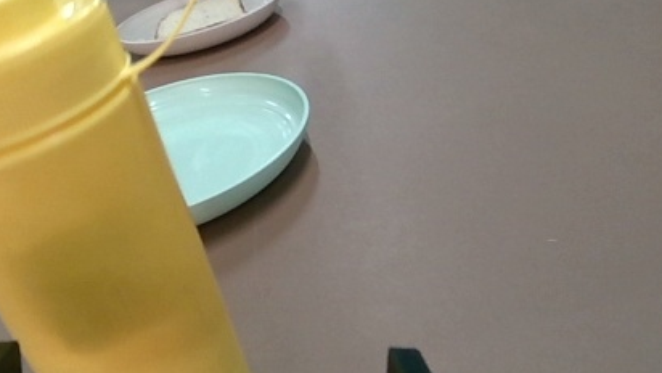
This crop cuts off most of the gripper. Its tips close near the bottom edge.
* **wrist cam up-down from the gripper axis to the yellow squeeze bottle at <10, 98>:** up 7.0 centimeters
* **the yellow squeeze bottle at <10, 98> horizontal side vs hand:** left
